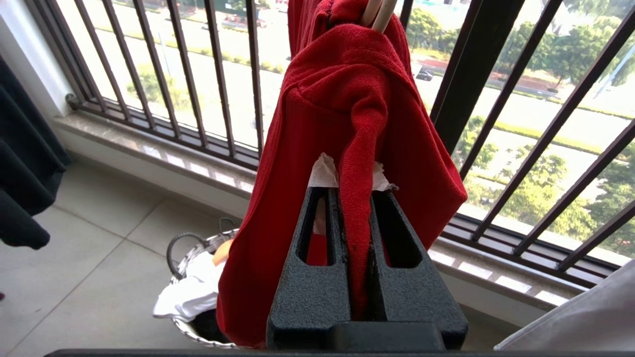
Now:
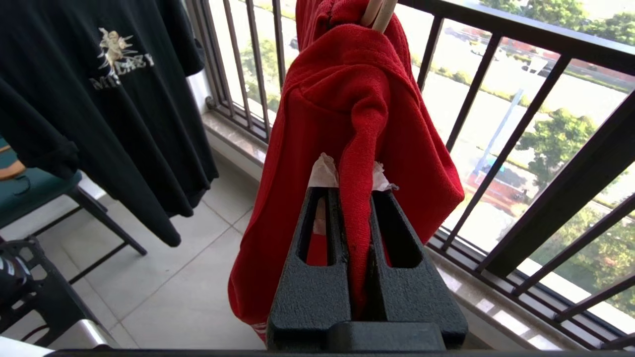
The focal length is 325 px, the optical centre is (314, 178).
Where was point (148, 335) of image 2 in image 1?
out of view
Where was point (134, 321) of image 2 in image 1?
out of view
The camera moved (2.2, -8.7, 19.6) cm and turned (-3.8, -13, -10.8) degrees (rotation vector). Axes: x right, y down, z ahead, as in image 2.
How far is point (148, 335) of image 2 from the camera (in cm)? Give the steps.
Match in image 1: out of view, so can't triangulate
Estimated depth: about 128.0 cm
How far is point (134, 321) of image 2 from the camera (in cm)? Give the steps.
Match in image 1: out of view, so can't triangulate
Estimated depth: about 132.4 cm
